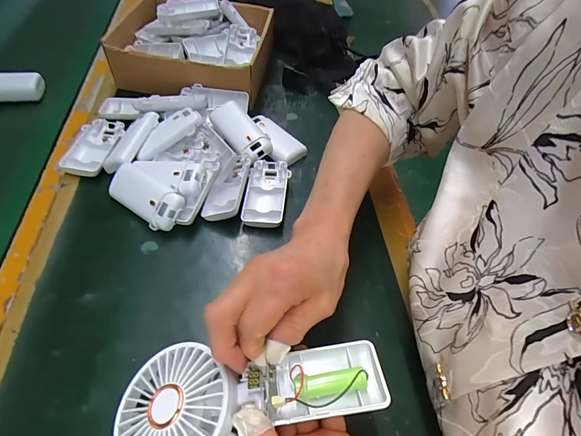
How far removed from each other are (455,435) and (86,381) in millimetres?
273

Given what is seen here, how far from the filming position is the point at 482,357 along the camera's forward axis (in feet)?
0.687

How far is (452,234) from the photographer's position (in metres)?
0.249

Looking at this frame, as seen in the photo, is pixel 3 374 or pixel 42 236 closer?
pixel 3 374

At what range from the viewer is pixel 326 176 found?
30.4cm

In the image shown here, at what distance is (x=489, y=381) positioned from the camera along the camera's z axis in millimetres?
200

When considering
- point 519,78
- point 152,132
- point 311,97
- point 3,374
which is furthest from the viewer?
point 311,97

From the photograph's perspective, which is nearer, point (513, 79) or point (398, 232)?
point (513, 79)

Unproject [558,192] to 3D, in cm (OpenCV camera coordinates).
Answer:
(14.3, -1.3, 19.2)

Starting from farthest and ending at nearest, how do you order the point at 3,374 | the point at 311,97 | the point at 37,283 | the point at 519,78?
the point at 311,97, the point at 37,283, the point at 3,374, the point at 519,78

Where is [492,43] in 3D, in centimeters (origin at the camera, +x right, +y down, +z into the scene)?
(14.2, -12.3, 25.4)

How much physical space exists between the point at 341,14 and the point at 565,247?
1.792m

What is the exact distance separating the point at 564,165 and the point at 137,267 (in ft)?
1.130

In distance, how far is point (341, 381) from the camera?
0.751 ft

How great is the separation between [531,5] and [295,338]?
24.3 centimetres

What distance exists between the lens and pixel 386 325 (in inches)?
12.89

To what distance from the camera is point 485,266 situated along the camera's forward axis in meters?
0.217

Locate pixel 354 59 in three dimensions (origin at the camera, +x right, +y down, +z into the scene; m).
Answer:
(0.108, -0.269, 0.605)

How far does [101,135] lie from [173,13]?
0.252 meters

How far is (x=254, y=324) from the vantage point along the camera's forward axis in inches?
8.41

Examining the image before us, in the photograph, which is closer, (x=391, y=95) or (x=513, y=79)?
(x=513, y=79)

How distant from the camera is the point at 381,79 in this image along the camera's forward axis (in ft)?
1.086

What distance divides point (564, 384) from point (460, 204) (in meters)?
0.119
